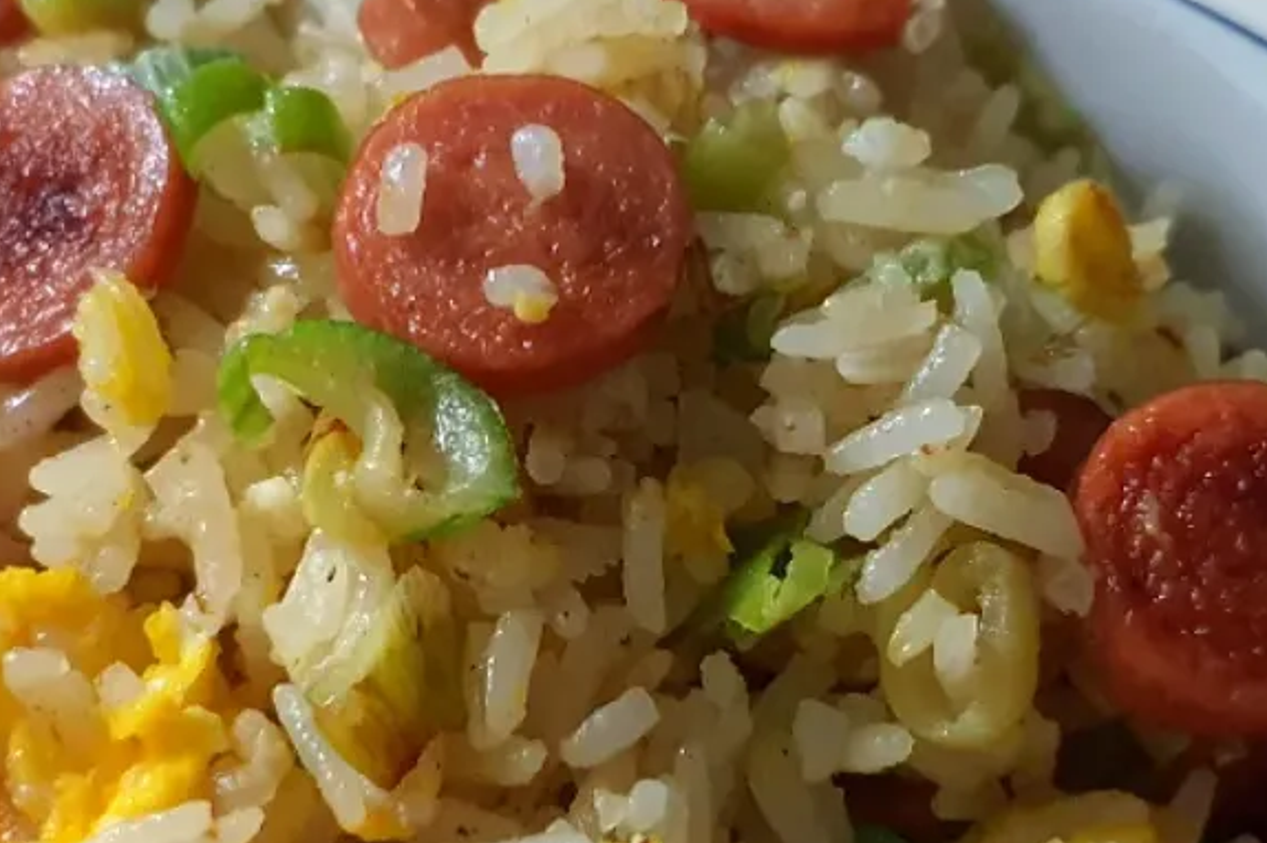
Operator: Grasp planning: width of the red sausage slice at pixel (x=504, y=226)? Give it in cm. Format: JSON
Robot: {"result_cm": 2.1}
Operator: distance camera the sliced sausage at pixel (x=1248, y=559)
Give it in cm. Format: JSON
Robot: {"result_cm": 18.0}
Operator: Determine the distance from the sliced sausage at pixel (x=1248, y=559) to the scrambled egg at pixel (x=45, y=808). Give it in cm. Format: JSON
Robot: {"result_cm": 7.2}
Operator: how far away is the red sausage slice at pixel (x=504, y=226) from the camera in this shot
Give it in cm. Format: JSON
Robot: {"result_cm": 18.0}
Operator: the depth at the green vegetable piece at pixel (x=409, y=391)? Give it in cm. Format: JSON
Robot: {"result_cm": 17.5}
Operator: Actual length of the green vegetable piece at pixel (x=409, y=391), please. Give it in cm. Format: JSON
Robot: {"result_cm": 1.8}
